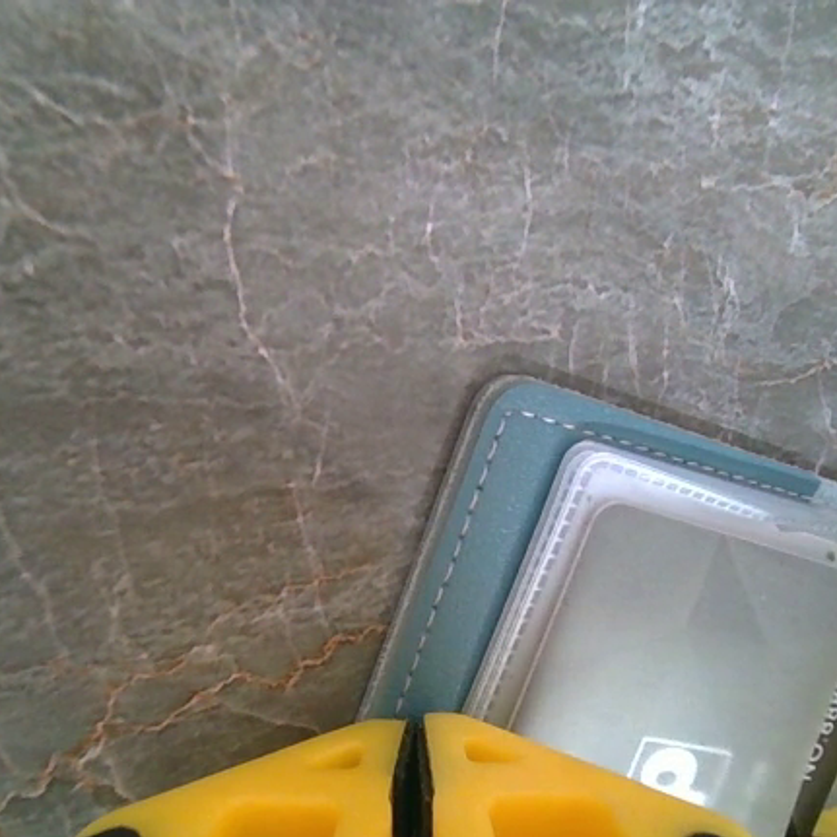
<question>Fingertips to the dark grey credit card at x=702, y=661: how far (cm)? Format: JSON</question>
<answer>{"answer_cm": 4.1}</answer>
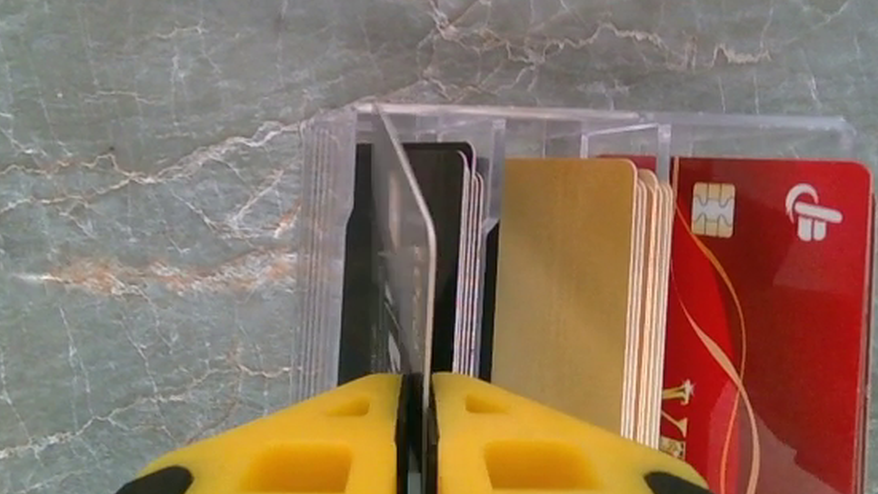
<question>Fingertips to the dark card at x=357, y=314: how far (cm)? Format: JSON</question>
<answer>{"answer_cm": 5.3}</answer>
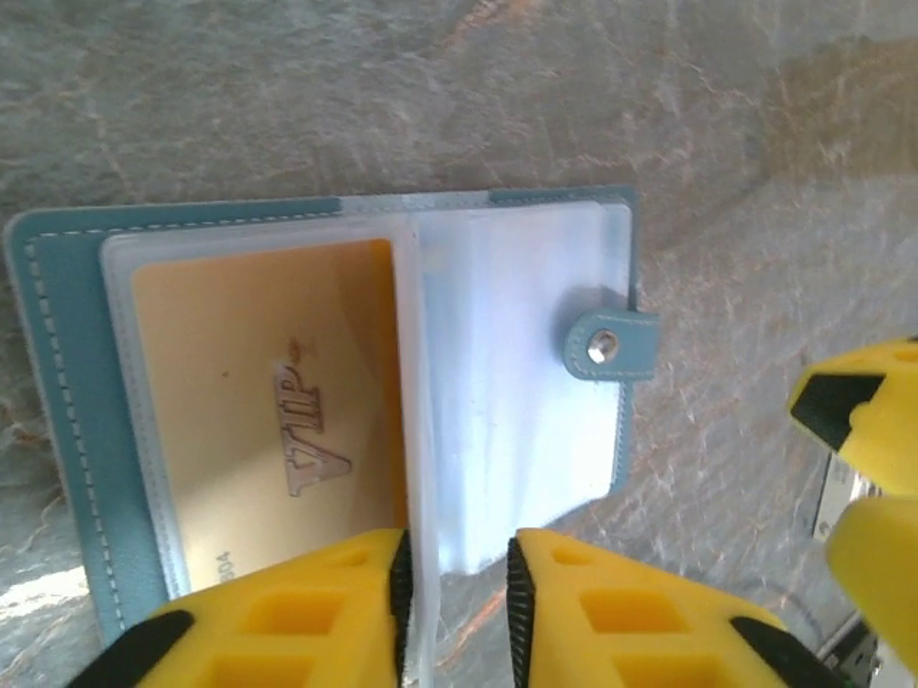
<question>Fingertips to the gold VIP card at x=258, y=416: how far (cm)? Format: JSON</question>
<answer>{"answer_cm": 4.9}</answer>
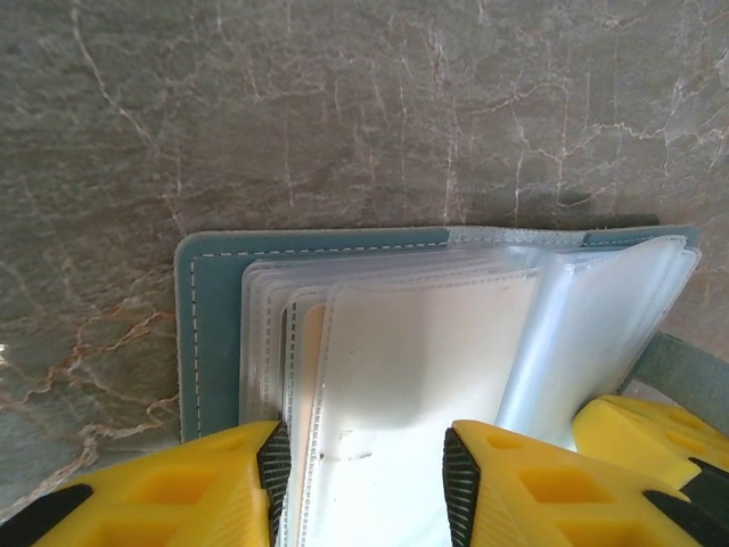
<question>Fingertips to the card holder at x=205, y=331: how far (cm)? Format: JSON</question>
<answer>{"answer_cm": 4.0}</answer>
